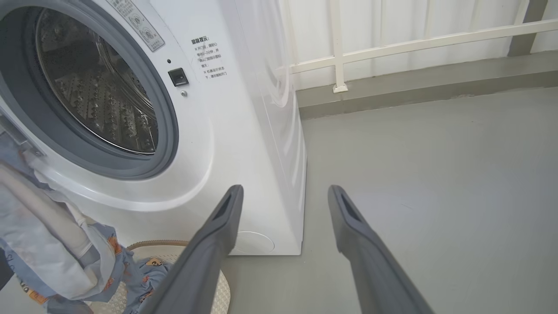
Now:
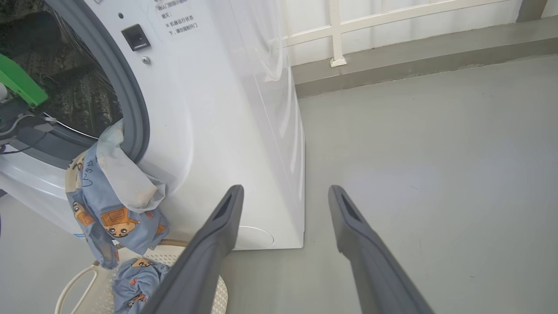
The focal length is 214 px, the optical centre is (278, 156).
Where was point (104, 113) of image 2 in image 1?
[130, 127]
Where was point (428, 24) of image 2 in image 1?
[424, 56]
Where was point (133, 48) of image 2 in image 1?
[175, 84]
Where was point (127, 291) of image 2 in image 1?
[140, 287]
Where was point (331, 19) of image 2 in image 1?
[334, 51]
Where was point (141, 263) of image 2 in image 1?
[154, 262]
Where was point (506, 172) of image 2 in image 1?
[489, 195]
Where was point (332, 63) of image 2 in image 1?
[334, 89]
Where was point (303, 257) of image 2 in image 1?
[301, 264]
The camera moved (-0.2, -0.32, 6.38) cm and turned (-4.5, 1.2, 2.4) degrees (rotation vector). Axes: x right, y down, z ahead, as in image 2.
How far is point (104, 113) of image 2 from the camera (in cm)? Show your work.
In image 1: (130, 127)
Lens distortion: too large to triangulate
Depth by eye ≈ 54.1 cm
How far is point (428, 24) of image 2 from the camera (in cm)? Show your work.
In image 1: (424, 56)
Lens distortion: small
Corrected for the turn = (424, 56) rotated by (4.5, -1.2, -2.4) degrees = (419, 30)
Disparity in x = 419 - 428 = -9 px, too small to triangulate
Depth by eye ≈ 92.1 cm
